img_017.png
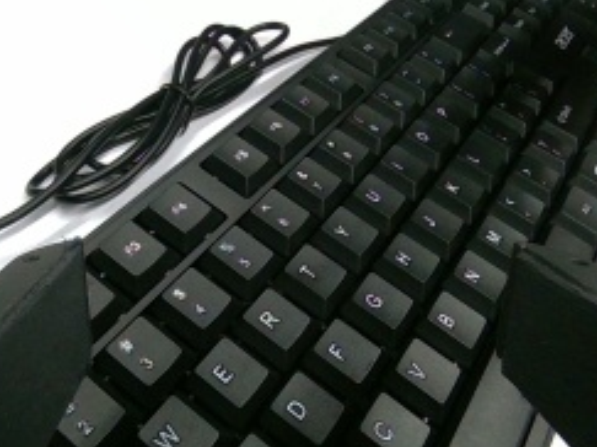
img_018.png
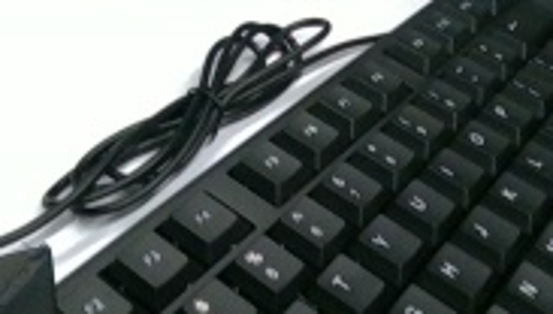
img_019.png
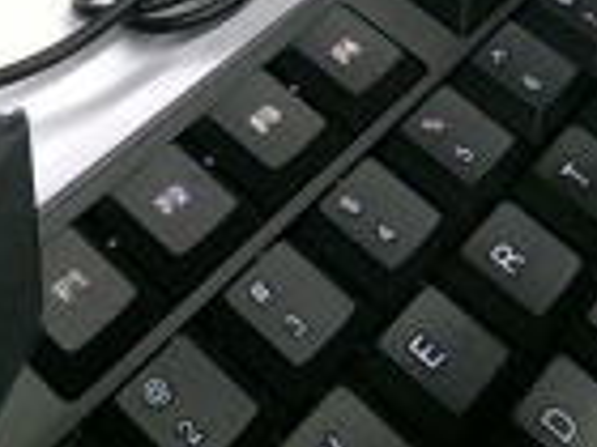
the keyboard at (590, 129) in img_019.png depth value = 15.0 cm
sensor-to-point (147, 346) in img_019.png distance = 12.6 cm
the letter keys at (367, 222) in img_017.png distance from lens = 16.8 cm
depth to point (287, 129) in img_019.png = 13.9 cm
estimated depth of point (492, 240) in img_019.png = 13.5 cm
